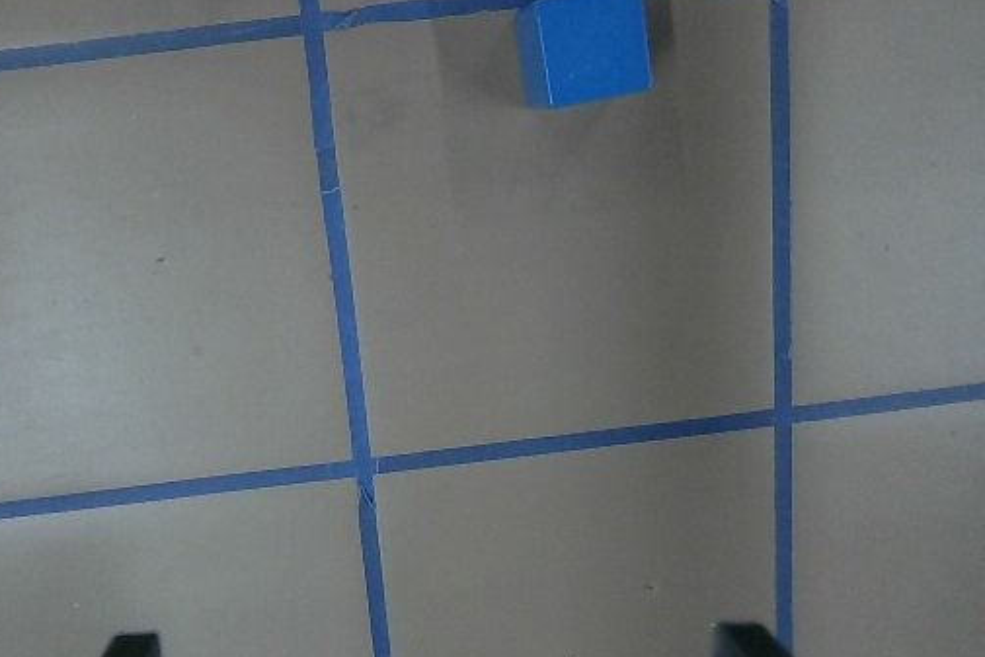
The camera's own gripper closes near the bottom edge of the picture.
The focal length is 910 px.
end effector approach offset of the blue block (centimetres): 27
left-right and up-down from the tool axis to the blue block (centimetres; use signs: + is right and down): [+9, -16]
